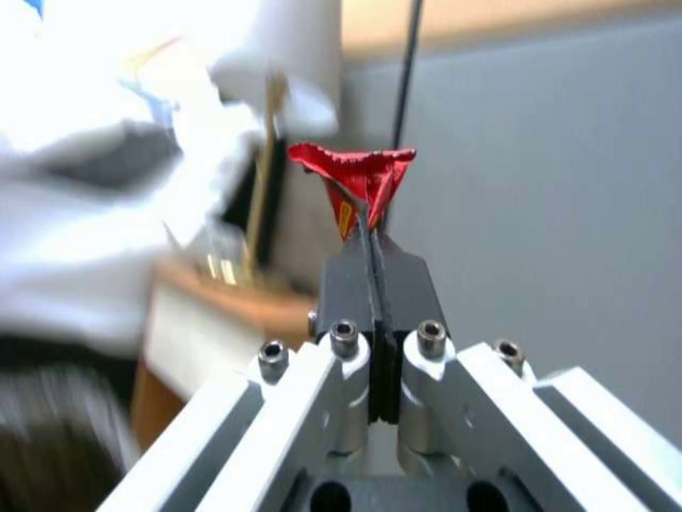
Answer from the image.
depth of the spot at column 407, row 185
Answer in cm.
~73.6 centimetres.

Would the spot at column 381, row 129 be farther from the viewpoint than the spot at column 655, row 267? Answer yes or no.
Yes.

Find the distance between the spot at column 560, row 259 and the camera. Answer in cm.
~56.3 centimetres.

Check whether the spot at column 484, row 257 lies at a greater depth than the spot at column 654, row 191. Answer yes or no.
Yes.

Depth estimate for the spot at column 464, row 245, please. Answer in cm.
~65.9 centimetres.

